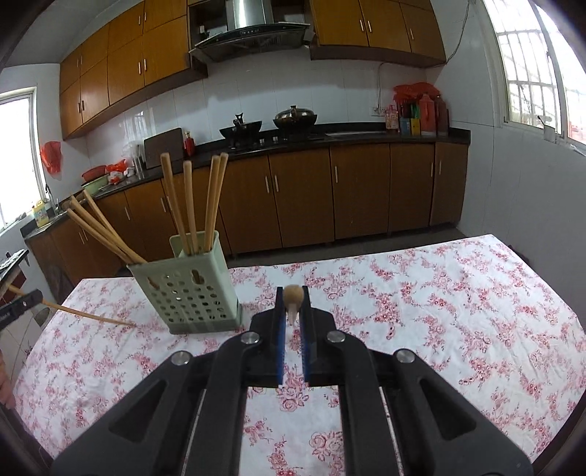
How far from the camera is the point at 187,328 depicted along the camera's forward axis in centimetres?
30.8

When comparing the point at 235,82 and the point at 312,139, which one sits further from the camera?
the point at 235,82

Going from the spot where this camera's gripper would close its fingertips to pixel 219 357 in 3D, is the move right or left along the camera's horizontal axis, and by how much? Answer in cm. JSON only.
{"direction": "left", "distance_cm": 2.6}

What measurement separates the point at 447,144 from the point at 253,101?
156.2 cm

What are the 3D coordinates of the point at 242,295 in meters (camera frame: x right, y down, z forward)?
(-0.088, 0.100, 0.386)

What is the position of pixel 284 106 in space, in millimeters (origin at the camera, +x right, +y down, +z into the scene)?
(-64, -1093, 1632)

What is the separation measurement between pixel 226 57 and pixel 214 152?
0.856 metres

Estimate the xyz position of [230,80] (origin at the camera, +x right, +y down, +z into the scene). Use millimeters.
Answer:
(-515, -1331, 1490)

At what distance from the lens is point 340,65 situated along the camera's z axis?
1.458 m

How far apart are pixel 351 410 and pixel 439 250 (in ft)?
1.615

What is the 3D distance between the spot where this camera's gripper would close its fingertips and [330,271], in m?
0.297

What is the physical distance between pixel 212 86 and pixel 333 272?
1.898m

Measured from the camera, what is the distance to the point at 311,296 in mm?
368

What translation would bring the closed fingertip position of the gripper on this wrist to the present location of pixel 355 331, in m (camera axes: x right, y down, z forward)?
(0.089, 0.094, 0.161)

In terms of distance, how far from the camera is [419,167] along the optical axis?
134.6 centimetres

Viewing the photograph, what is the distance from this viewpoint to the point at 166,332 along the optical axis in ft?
1.029

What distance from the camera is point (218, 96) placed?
5.091 ft

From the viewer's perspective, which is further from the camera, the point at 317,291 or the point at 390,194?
the point at 390,194

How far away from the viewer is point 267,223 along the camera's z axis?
152.1 centimetres

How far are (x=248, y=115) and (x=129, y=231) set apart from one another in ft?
4.482

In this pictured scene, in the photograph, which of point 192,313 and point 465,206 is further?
point 465,206

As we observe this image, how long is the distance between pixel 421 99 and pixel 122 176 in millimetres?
2711

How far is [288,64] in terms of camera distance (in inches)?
57.33

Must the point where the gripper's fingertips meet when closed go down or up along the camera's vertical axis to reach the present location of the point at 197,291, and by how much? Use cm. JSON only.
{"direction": "down", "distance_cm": 3.3}

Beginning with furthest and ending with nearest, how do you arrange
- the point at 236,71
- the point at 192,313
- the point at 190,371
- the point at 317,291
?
the point at 236,71 → the point at 317,291 → the point at 192,313 → the point at 190,371

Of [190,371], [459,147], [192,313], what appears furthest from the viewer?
[459,147]

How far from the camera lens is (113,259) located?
5.046 feet
